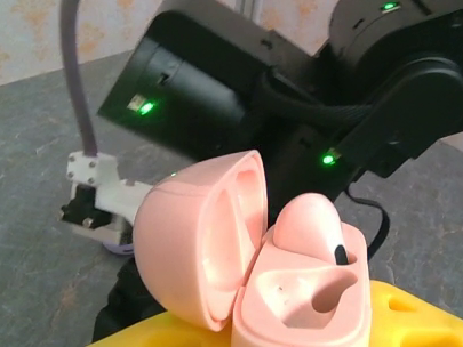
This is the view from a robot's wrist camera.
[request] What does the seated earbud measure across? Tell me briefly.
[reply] The estimated width of the seated earbud is 1.2 cm.
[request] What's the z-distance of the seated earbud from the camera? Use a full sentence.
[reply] The distance from the camera to the seated earbud comes out to 8.2 cm.
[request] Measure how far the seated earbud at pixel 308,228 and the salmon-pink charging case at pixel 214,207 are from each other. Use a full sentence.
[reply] The Euclidean distance from the seated earbud at pixel 308,228 to the salmon-pink charging case at pixel 214,207 measures 2.1 cm.
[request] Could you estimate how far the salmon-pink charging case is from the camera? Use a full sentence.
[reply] The salmon-pink charging case has a depth from the camera of 6.9 cm.
